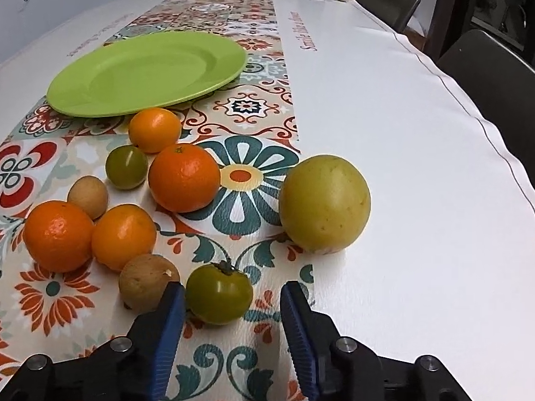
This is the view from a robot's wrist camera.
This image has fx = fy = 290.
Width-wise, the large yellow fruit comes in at 46 mm.
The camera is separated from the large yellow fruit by 128 mm.
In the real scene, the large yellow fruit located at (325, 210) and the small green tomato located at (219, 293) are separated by 59 mm, point to point.
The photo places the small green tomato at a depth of 119 mm.
